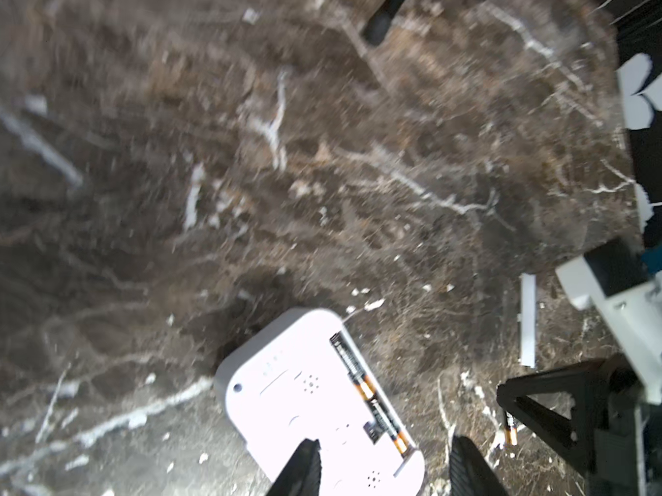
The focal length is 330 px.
Suppose the white cover strip near column 527, row 320 was accidentally set down in the alarm near column 305, row 402's spot. To return it, should it go left or right in this view?
Right.
To keep the white cover strip near column 527, row 320 from colliding with the alarm near column 305, row 402, which sideways direction in the image should it not be moved, right or left?
Left.
Suppose the alarm near column 305, row 402 and the white cover strip near column 527, row 320 were shifted, keeping their distances from the camera, so it looked straight through both. Which would be at the back, the alarm near column 305, row 402 or the white cover strip near column 527, row 320?
The white cover strip.
